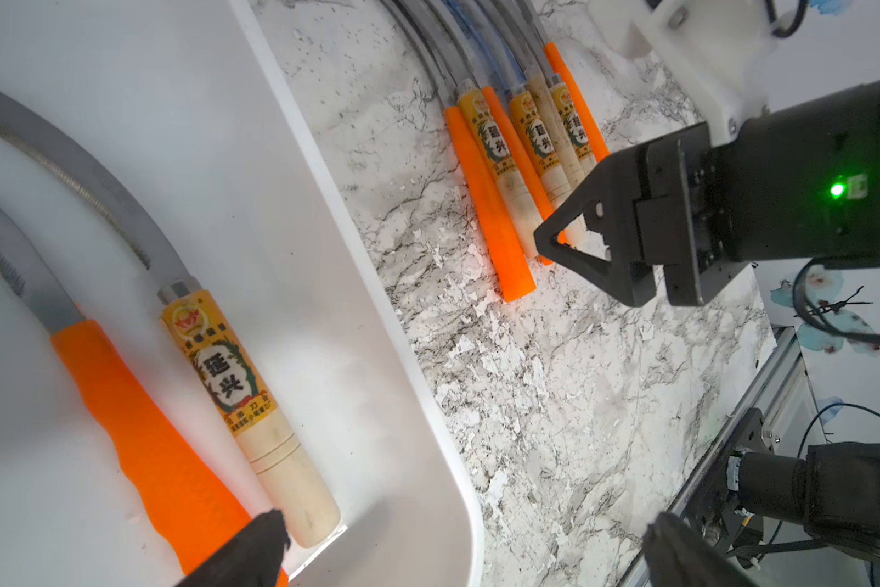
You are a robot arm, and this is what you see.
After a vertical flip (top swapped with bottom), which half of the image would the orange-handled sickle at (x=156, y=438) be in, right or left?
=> Left.
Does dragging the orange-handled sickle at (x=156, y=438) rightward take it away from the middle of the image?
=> No.
